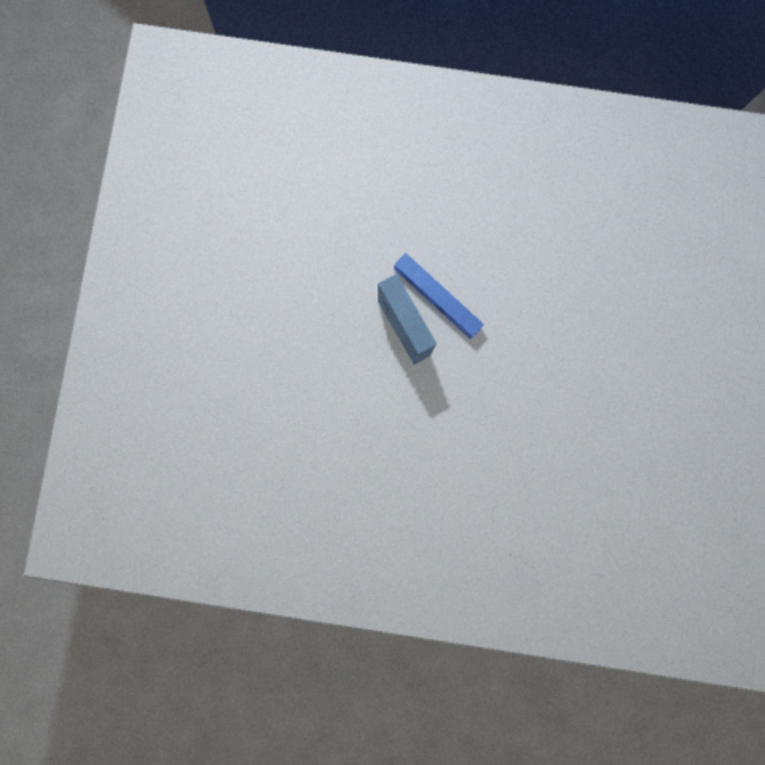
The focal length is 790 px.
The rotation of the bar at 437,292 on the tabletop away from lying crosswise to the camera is 43°.
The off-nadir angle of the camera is 7°.
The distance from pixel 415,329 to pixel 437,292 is 84 mm.
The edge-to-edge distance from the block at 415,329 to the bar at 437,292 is 18 mm.
